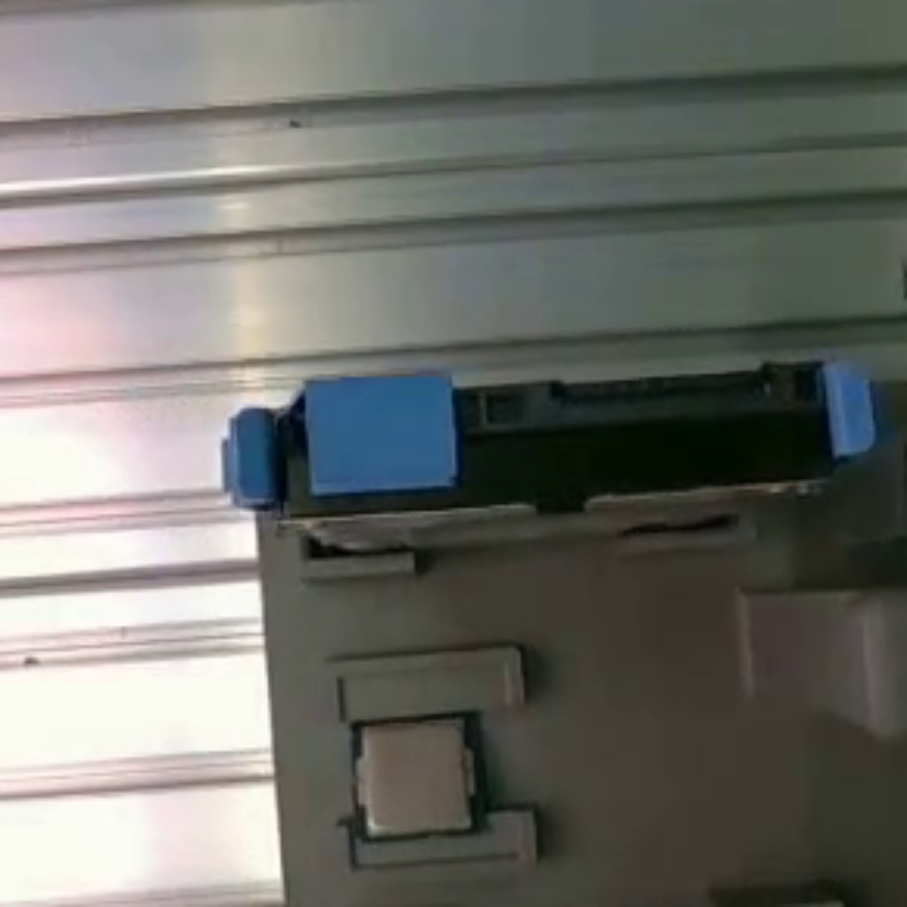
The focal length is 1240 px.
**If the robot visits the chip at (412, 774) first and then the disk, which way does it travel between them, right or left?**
right

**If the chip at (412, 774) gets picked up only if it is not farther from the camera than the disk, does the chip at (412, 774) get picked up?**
no

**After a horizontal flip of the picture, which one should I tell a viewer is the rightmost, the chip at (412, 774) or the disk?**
the chip

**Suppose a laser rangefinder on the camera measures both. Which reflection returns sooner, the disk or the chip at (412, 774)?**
the disk

